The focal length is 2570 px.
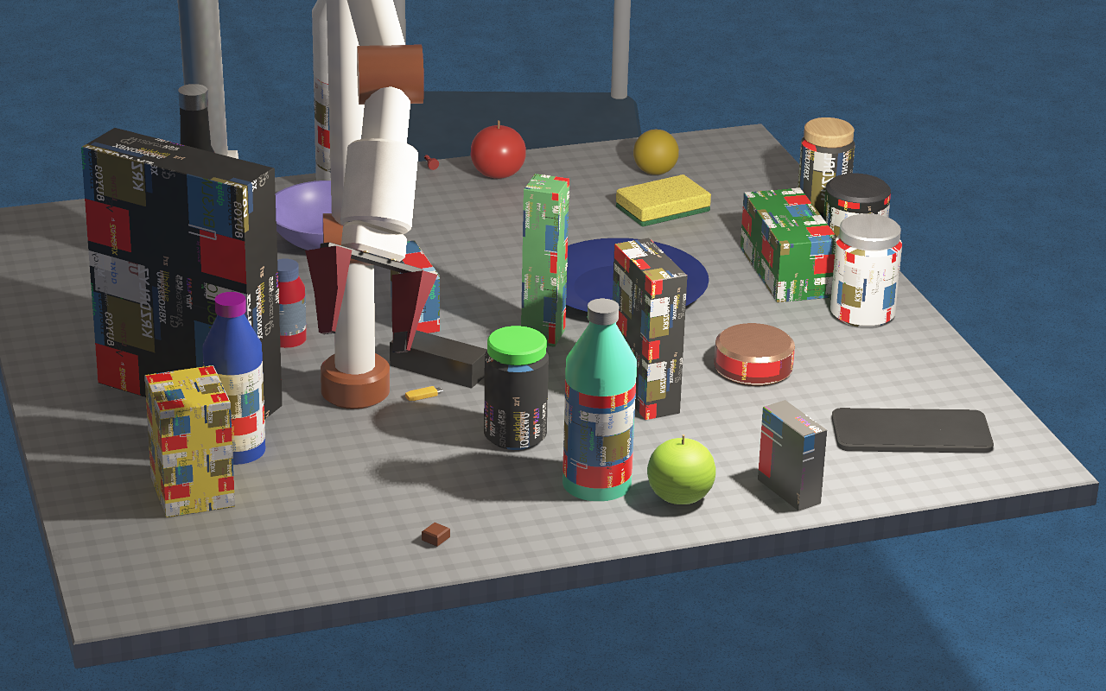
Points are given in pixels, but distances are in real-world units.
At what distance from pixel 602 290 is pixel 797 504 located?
19.17 inches

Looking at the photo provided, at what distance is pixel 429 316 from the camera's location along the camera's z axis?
2817mm

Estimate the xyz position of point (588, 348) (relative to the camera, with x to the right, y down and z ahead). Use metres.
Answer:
(0.034, 0.003, 2.468)

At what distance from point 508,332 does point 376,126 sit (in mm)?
323

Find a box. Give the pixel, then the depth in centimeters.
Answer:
(176, 255), 258.3 centimeters

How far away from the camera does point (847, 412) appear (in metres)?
2.679

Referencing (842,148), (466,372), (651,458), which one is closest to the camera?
(651,458)

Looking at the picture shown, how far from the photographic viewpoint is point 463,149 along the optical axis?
13.825ft

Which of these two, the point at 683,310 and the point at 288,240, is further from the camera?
the point at 288,240

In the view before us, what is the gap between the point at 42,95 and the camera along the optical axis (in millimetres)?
5521

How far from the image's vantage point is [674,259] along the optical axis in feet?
9.736

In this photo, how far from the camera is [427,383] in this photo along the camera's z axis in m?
2.730

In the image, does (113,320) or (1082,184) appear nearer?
(113,320)

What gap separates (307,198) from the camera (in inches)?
120.37

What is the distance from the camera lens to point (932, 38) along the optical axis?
5922mm

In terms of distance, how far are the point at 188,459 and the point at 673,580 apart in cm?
159.4

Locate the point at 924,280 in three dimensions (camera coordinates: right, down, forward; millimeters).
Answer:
(700, -123, 4849)

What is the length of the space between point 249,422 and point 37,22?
3539 mm
